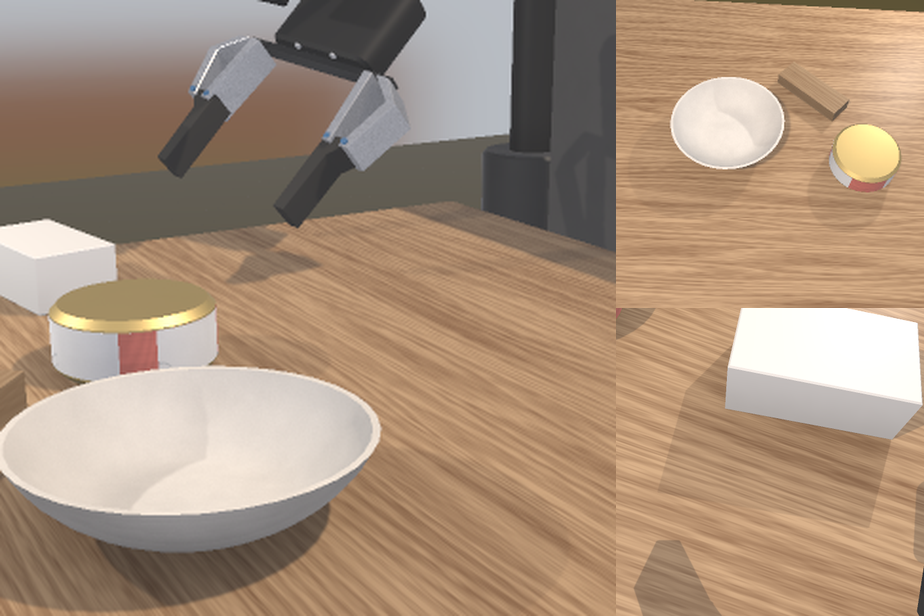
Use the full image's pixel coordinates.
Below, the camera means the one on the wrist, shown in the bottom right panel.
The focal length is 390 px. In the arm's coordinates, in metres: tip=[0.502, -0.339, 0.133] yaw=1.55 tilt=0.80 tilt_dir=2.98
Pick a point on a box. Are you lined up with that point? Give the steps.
Box: pixel (824, 365)
Where the gripper would land, going straight down: (732, 599)
Gap right in the picture ≈ 0.036 m
Gap up in the picture ≈ 0.101 m
Picture right, in the arm's axes = (cos(yaw), sin(yaw)) = (cos(1.55), sin(1.55)) = (0.021, 1.000)
Picture up, in the arm's axes = (-sin(yaw), cos(yaw)) = (-1.000, 0.021)
Move = gap right × picture right + gap up × picture up = 0.036 × (0.021, 1.000) + 0.101 × (-1.000, 0.021) = (-0.100, 0.038) m
Target = tip + move = (0.502, -0.339) + (-0.100, 0.038) = (0.402, -0.301) m
Distance to move = √((-0.100)² + 0.038²) = 0.107 m
Lined up (within 0.02 m)? 0.107 ≥ 0.02, so no
